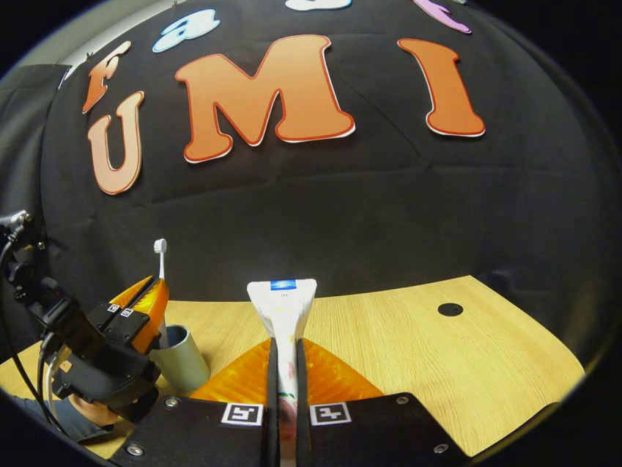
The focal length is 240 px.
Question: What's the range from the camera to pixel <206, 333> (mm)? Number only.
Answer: 371

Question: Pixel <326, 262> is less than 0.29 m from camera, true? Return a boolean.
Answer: false

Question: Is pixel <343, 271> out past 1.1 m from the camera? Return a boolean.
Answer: false

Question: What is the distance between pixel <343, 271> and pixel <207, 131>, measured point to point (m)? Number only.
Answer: 0.433

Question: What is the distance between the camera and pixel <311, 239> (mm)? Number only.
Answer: 459

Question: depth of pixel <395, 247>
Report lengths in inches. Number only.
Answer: 17.6

